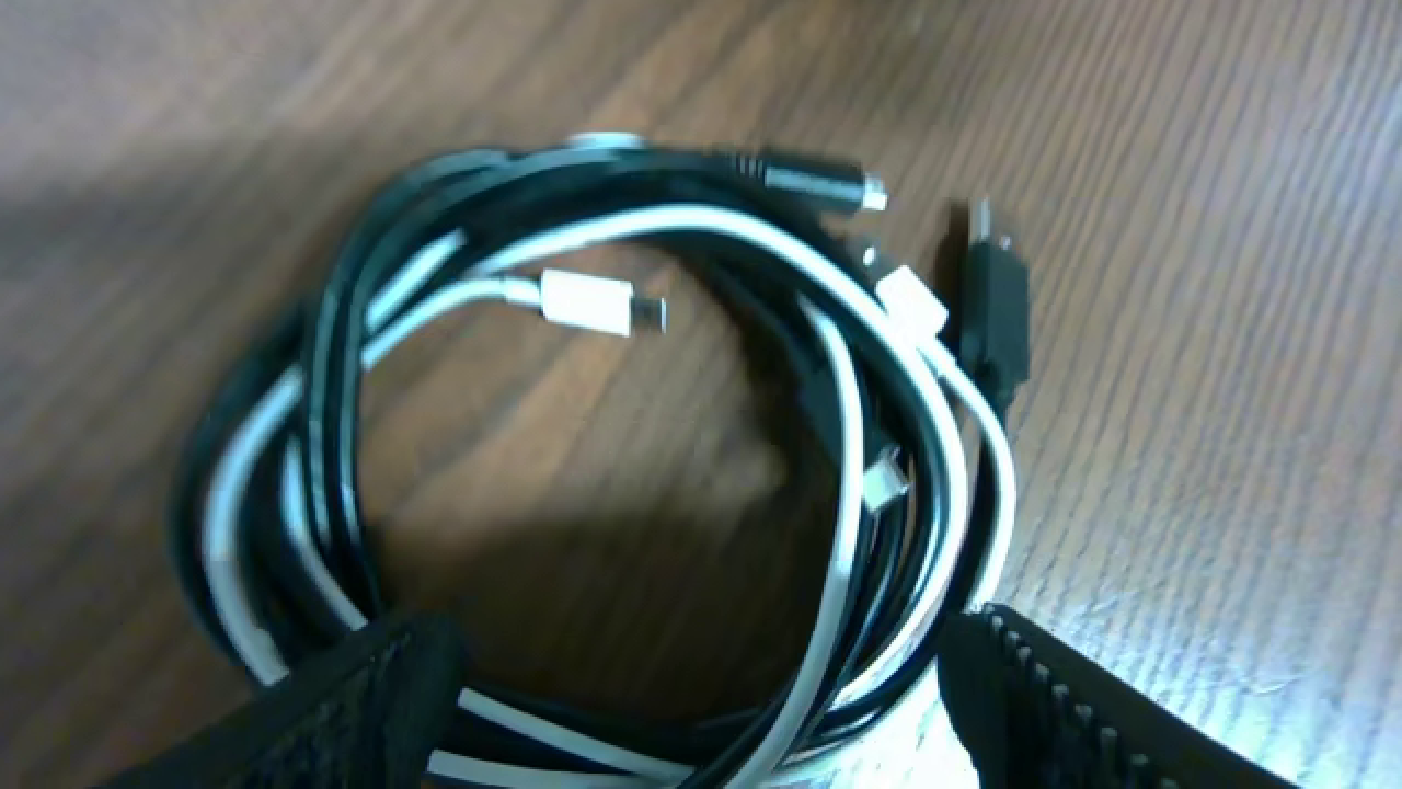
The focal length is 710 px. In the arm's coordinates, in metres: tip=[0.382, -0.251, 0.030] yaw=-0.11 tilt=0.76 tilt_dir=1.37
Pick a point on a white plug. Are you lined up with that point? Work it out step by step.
White plug: at (585, 296)
Spot straight below the gripper: (684, 639)
Gap right in the picture ≈ -0.020 m
Gap up in the picture ≈ 0.063 m
Picture right, in the arm's axes = (cos(yaw), sin(yaw)) = (cos(-0.11), sin(-0.11)) = (0.994, -0.110)
Picture up, in the arm's axes = (-sin(yaw), cos(yaw)) = (0.110, 0.994)
Move = gap right × picture right + gap up × picture up = -0.020 × (0.994, -0.110) + 0.063 × (0.110, 0.994) = (-0.013, 0.065) m
Target = tip + move = (0.382, -0.251) + (-0.013, 0.065) = (0.369, -0.186) m
Distance to move = √((-0.013)² + 0.065²) = 0.066 m
Lined up (within 0.02 m)? 0.066 ≥ 0.02, so no
